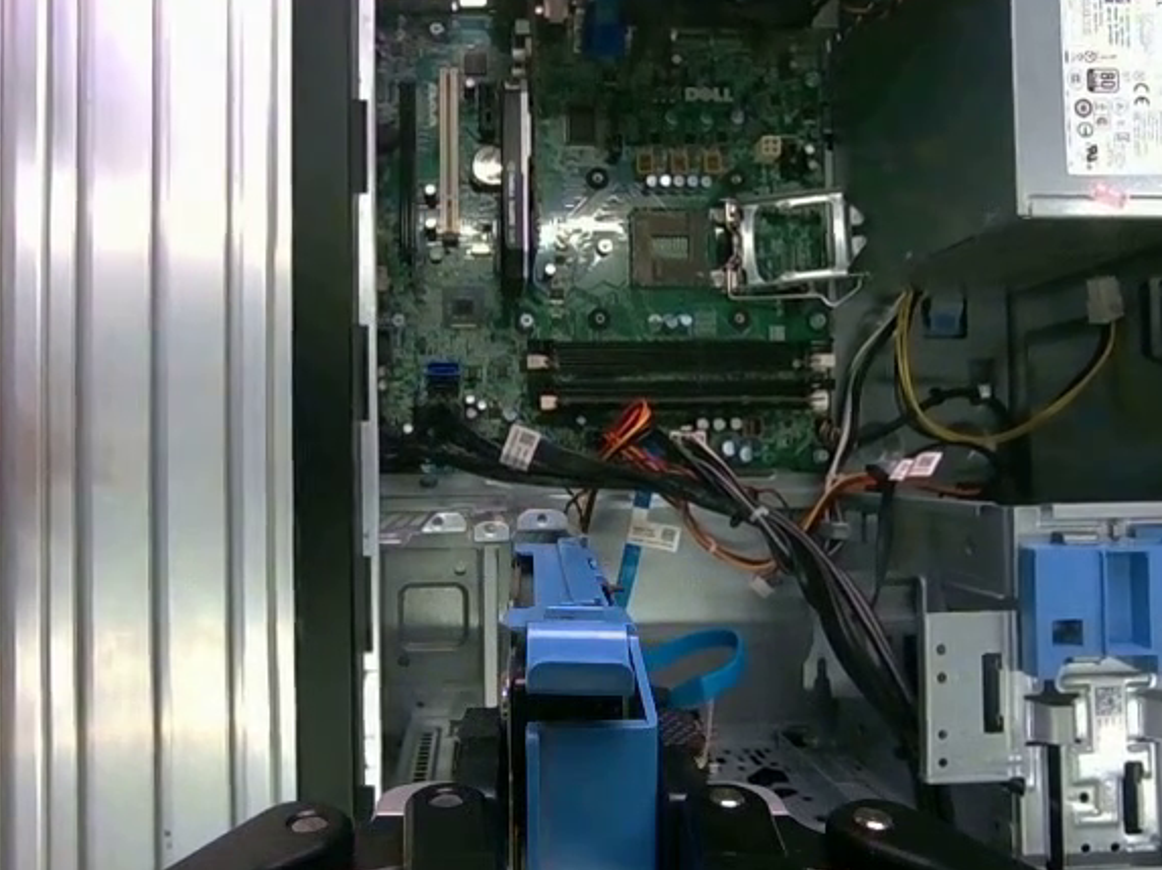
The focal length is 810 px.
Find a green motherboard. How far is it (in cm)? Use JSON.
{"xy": [627, 248], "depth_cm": 42.5}
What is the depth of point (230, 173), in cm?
43.1
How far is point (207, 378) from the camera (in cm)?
42.8
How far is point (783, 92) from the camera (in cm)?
43.1
